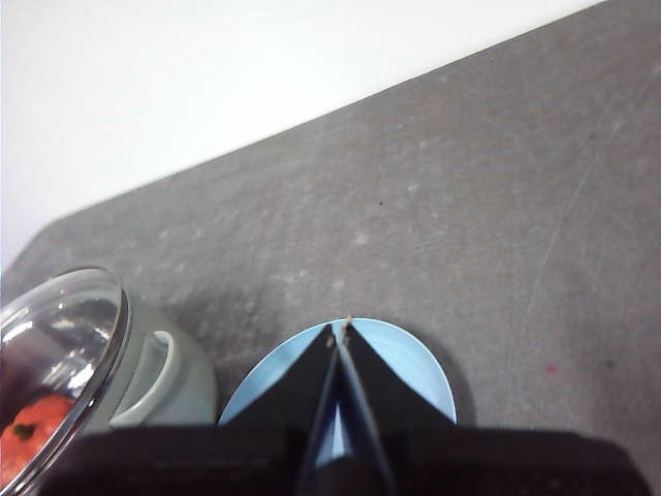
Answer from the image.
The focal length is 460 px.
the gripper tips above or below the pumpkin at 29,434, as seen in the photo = above
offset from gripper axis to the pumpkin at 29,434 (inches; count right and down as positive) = (-9.3, 7.6)
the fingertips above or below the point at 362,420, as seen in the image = above
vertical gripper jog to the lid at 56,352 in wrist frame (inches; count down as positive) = 7.2
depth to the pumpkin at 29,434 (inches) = 14.1
